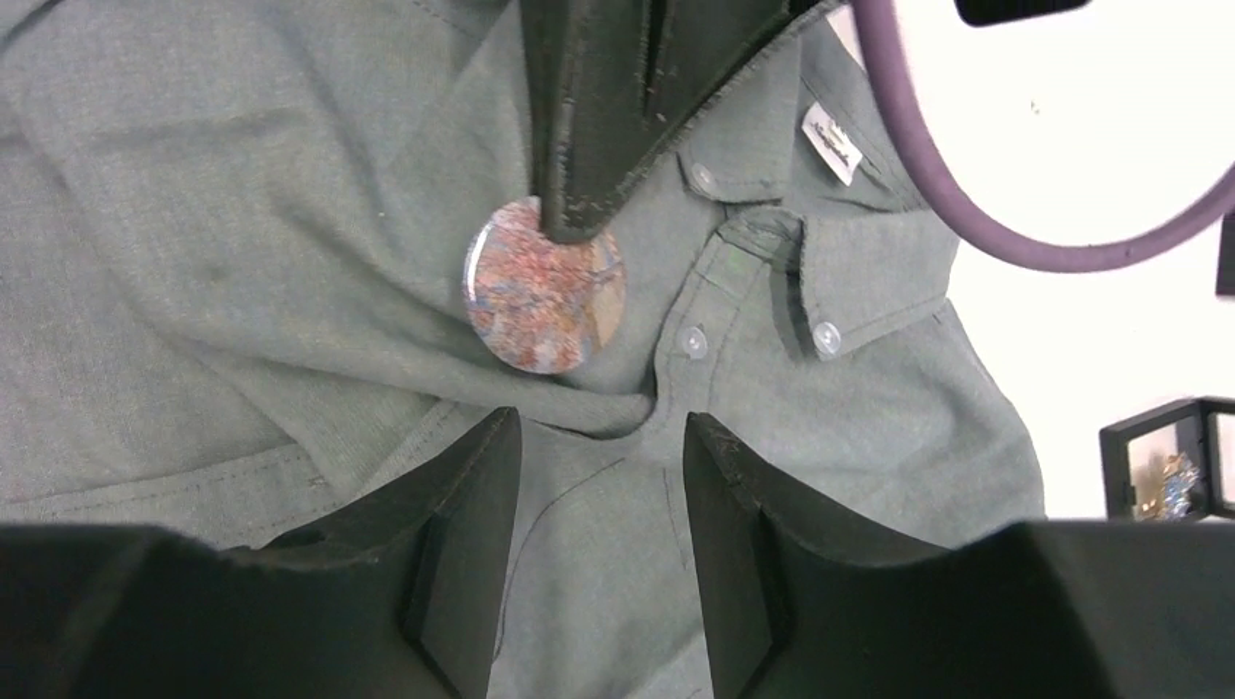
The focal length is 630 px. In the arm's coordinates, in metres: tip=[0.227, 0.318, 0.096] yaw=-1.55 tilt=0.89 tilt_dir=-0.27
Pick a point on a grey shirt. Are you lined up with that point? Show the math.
Grey shirt: pixel (264, 149)
Spot straight below the gripper: (547, 402)
Offset right in the image ~ -0.081 m
Offset up in the image ~ 0.077 m
Image right, in the arm's axes = (cos(yaw), sin(yaw)) = (cos(-1.55), sin(-1.55)) = (0.021, -1.000)
Image up, in the arm's axes = (-sin(yaw), cos(yaw)) = (1.000, 0.021)
Move = offset right * image right + offset up * image up = -0.081 * (0.021, -1.000) + 0.077 * (1.000, 0.021) = (0.075, 0.083) m
Goal = tip + move = (0.227, 0.318) + (0.075, 0.083) = (0.302, 0.401) m
Distance to move = sqrt(0.075**2 + 0.083**2) = 0.112 m
Lined up (within 0.02 m)? 0.112 >= 0.02, so no
